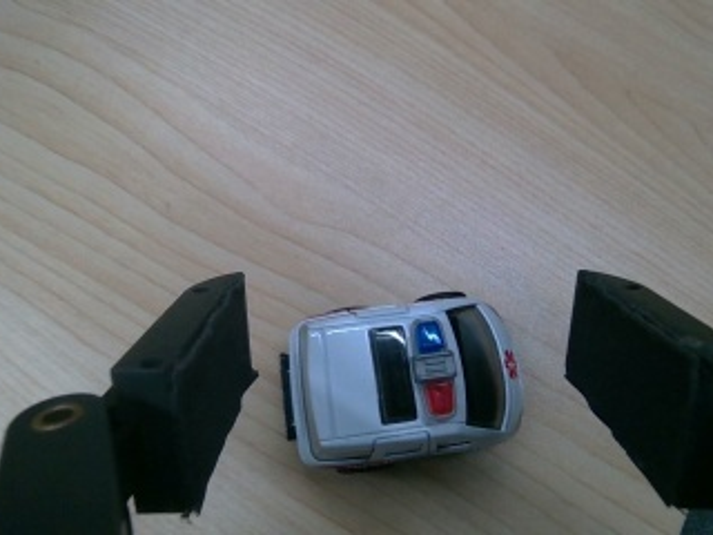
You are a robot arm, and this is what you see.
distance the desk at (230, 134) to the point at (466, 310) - 4.0 inches.
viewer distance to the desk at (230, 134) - 6.6 inches.
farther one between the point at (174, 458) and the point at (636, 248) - The point at (636, 248).
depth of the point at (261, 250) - 6.1 inches.
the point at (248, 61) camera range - 6.9 inches.
